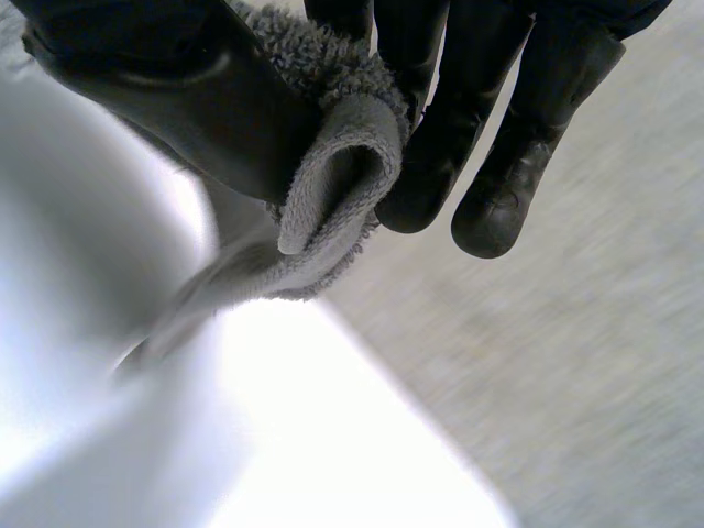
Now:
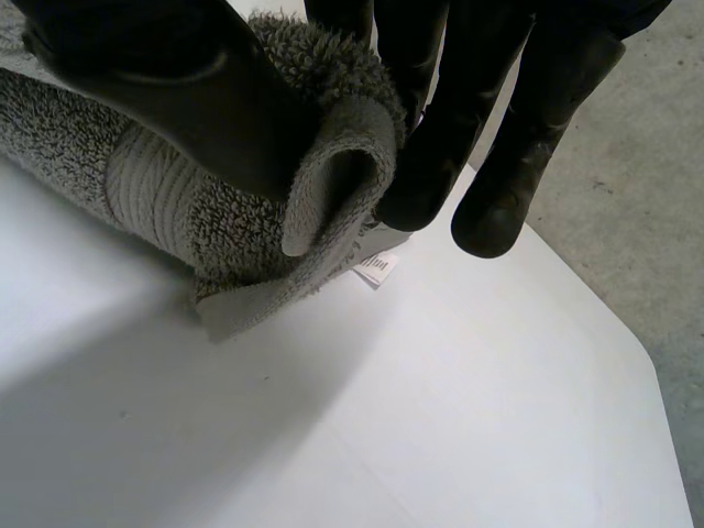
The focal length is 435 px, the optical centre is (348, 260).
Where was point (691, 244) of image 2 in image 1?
[540, 418]
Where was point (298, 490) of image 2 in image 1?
out of view
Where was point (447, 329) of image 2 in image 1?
out of view
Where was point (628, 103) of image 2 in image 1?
[477, 284]
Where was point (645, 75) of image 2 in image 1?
[488, 261]
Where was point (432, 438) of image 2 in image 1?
out of view
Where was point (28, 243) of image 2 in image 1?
out of view
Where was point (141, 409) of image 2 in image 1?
out of view
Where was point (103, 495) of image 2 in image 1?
out of view
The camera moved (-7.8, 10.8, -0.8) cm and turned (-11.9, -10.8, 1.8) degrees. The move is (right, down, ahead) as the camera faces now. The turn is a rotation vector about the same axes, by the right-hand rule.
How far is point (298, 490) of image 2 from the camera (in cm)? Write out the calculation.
Same point in image 1: out of view, so can't triangulate
Estimated depth ≈ 17.7 cm
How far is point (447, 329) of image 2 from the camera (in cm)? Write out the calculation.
Same point in image 1: out of view, so can't triangulate
Estimated depth ≈ 31.8 cm
